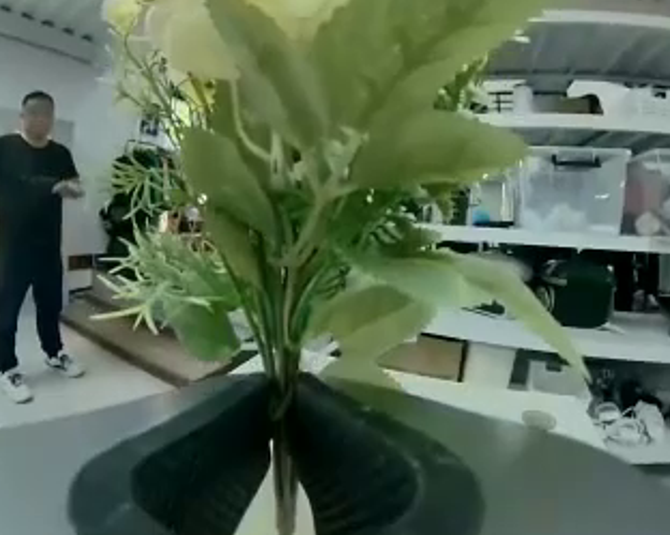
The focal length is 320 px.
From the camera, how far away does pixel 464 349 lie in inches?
52.31

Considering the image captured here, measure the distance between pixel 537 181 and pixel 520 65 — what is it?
756 mm

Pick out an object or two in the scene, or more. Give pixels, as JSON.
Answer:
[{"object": "thin stems", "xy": [280, 501]}]

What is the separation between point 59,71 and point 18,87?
483 millimetres

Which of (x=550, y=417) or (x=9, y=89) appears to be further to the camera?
(x=9, y=89)

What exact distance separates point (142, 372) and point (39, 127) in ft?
4.895

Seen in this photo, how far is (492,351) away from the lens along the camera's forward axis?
50.20 inches

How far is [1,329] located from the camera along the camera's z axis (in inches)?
44.98

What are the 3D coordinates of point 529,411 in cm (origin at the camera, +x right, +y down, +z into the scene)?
(31.6, 23.7, 48.9)

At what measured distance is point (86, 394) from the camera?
1.403 m

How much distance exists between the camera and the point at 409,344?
4.526ft

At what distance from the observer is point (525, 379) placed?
1.412 metres

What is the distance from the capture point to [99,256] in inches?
121.17

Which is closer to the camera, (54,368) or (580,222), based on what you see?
(580,222)

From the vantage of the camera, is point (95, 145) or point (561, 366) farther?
point (95, 145)

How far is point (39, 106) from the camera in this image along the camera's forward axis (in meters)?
1.016

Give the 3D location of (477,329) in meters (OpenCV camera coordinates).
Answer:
(0.550, 0.246, 1.236)

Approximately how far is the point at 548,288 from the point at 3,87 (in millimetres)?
4178
